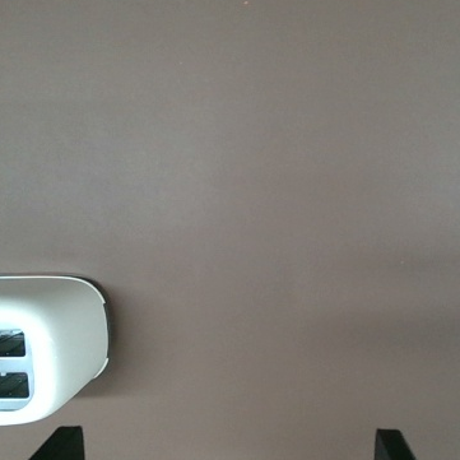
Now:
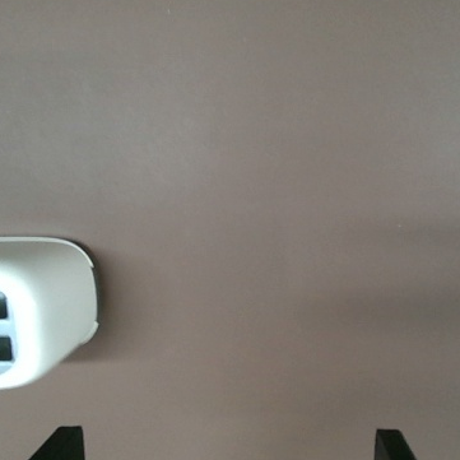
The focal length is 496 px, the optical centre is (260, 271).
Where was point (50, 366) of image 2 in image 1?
[62, 402]
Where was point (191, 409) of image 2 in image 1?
[199, 444]
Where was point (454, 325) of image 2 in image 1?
[456, 359]
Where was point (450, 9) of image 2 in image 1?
[445, 59]
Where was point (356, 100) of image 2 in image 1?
[357, 143]
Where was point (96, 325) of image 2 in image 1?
[107, 361]
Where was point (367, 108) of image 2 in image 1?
[368, 151]
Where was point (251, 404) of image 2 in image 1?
[258, 438]
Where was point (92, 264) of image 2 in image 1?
[104, 301]
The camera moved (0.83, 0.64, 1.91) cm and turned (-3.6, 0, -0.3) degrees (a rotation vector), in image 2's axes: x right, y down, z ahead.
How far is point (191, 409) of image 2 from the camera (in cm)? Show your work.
Same point in image 1: (199, 444)
Lens distortion: small
With the camera's turn undone = (199, 444) rotated by (3.6, 0, 0.3) degrees = (199, 409)
Parallax in x = 199 − 191 = 8 px, too small to triangulate
Depth ≈ 64.4 cm
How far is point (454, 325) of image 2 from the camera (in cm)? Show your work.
Same point in image 1: (456, 359)
Lens distortion: small
With the camera's turn undone = (456, 359) rotated by (3.6, 0, 0.3) degrees = (454, 328)
Parallax in y = 328 − 325 = 3 px, too small to triangulate
Depth ≈ 61.9 cm
